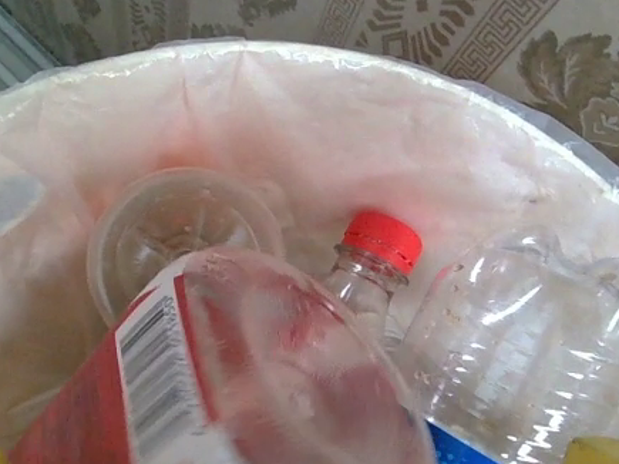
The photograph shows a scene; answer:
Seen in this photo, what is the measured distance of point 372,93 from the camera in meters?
0.160

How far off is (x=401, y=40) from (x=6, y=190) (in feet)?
0.474

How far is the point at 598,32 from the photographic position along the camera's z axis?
160mm

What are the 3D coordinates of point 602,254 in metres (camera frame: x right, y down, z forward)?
(0.088, 0.007, 0.170)

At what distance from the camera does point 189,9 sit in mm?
290

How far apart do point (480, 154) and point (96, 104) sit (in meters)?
0.110

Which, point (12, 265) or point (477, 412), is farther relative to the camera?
point (12, 265)

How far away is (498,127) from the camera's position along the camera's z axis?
0.521 ft

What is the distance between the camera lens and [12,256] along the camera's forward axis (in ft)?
0.597

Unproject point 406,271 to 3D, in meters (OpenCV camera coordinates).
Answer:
(0.036, 0.015, 0.212)

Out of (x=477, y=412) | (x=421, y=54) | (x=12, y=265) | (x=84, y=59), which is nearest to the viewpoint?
(x=477, y=412)

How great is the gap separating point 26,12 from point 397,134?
43.2 centimetres

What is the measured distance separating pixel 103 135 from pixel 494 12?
12.4 centimetres

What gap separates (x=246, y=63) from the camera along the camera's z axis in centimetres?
14.9

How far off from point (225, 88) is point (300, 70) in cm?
2.2

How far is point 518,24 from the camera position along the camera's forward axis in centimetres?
17.4

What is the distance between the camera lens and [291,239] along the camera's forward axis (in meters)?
0.243

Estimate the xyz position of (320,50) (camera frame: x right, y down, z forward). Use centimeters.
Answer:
(0.3, -4.9, 15.2)

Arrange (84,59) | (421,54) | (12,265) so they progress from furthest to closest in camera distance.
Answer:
1. (84,59)
2. (421,54)
3. (12,265)

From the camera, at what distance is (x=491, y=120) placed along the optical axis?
0.158 metres

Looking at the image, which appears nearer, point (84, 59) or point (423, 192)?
point (423, 192)

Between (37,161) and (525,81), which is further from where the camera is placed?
(525,81)

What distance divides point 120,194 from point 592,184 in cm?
14.8
